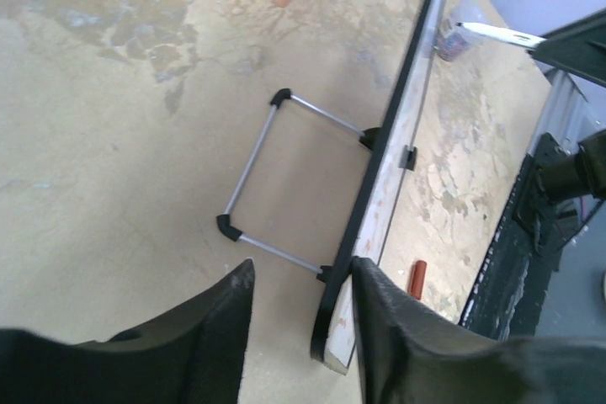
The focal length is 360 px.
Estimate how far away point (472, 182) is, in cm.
48.3
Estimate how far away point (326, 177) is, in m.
0.367
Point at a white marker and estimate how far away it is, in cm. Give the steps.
Location: (505, 35)
Edge pixels: (458, 23), (538, 44)
Size in the image = √((538 - 458)² + (44 - 23)²) = 83 px
True size ≈ 6.3 cm
Depth = focal length × true size / size in the image = 360 × 6.3 / 83 = 27.3 cm
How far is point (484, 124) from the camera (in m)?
0.528
